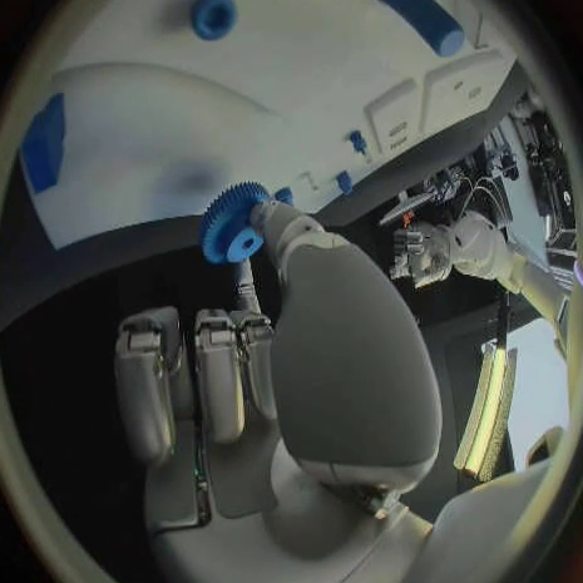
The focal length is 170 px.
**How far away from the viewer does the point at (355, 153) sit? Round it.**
18 cm or so.

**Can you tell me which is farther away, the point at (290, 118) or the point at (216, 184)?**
the point at (216, 184)

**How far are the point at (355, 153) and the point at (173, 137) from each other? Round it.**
Roughly 20 cm.

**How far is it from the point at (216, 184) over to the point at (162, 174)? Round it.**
Roughly 5 cm in a straight line.

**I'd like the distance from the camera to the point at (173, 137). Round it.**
The point at (173, 137) sits about 7 cm away.

